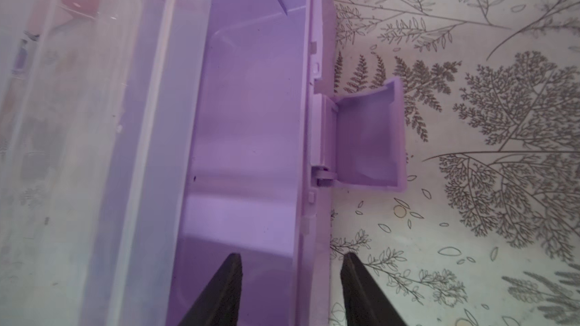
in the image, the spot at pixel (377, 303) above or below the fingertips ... below
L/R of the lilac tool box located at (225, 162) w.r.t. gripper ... left
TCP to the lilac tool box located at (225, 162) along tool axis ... 4.0 inches
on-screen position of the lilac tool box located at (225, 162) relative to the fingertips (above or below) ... above
